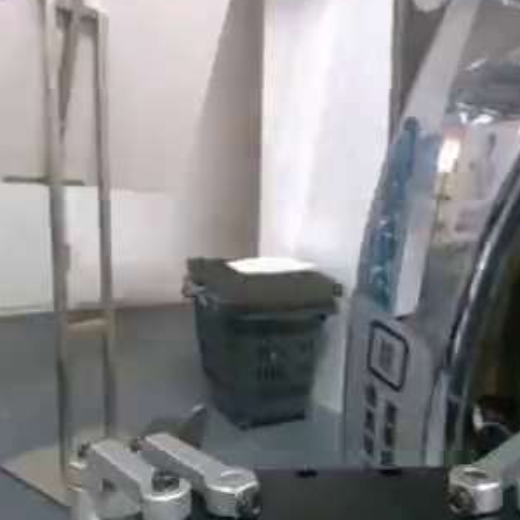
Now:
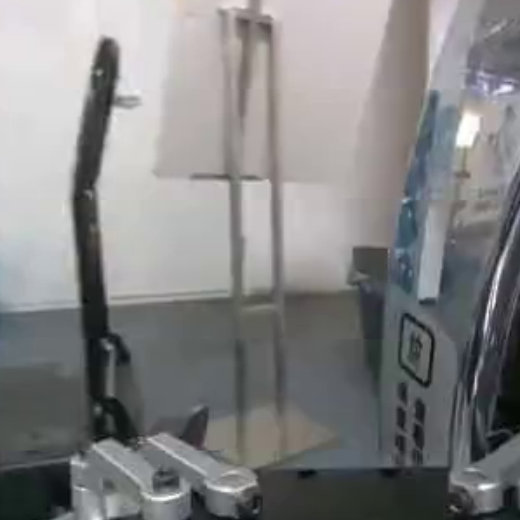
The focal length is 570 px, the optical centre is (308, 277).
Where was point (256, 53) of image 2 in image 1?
[79, 48]
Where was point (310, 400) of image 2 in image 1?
[142, 421]
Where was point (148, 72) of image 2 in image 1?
out of view
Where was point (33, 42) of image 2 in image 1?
out of view
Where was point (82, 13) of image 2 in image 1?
out of view
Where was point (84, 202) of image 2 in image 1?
out of view
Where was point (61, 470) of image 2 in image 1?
out of view
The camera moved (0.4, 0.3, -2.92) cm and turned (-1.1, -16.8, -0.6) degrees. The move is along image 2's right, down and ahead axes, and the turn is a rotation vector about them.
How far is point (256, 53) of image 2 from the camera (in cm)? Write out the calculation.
Same point in image 1: (79, 48)
Lens distortion: small
With the camera's turn undone = (79, 48) rotated by (1.1, 16.8, 0.6) degrees = (259, 50)
Shift in x = 259 − 256 = 3 px, too small to triangulate
Depth ≈ 135.2 cm
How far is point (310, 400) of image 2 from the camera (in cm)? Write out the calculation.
Same point in image 1: (142, 421)
Lens distortion: small
With the camera's turn undone = (142, 421) rotated by (1.1, 16.8, 0.6) degrees = (313, 403)
Shift in x = 313 − 310 = 3 px, too small to triangulate
Depth ≈ 176.5 cm
